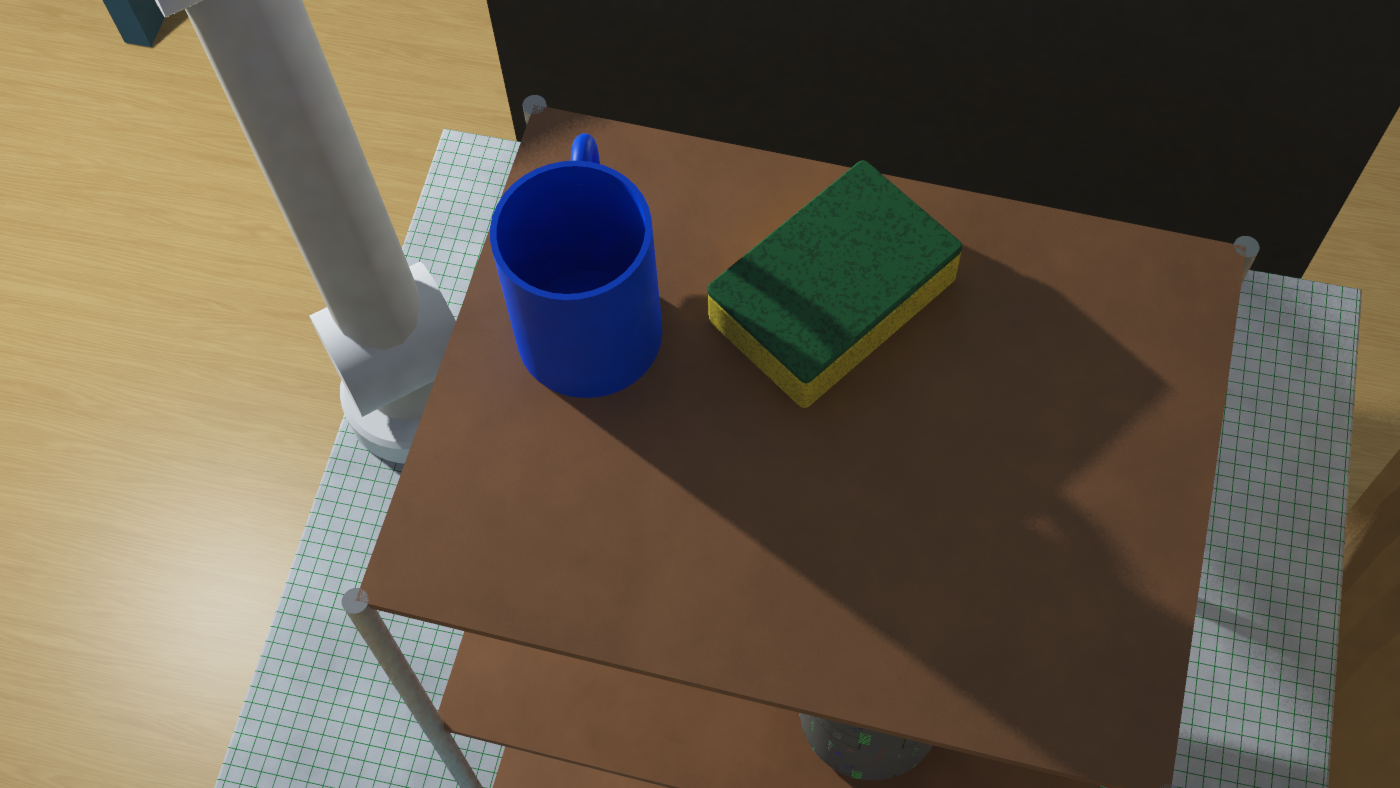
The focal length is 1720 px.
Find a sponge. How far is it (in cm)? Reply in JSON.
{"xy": [833, 282], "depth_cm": 82.7}
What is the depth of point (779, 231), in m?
0.84
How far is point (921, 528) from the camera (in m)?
0.81
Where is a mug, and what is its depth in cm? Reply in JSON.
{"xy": [573, 253], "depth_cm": 85.1}
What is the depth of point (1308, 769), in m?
1.19
